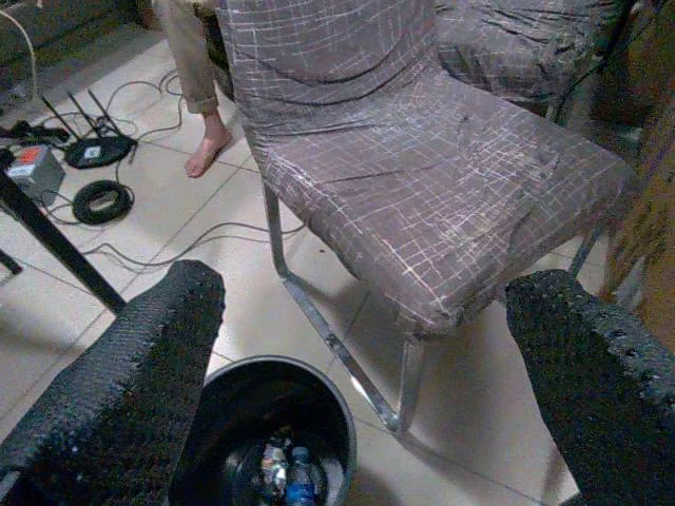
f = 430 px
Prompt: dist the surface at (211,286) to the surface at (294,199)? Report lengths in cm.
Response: 53.0 centimetres.

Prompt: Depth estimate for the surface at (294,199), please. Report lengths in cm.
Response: 61.6 centimetres.

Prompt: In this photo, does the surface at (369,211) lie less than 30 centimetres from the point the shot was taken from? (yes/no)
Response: No.

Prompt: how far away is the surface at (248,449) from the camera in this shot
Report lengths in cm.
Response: 71.3 centimetres.

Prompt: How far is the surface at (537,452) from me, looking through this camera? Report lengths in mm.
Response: 730 millimetres.

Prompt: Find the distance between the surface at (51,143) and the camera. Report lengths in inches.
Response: 56.0 inches.

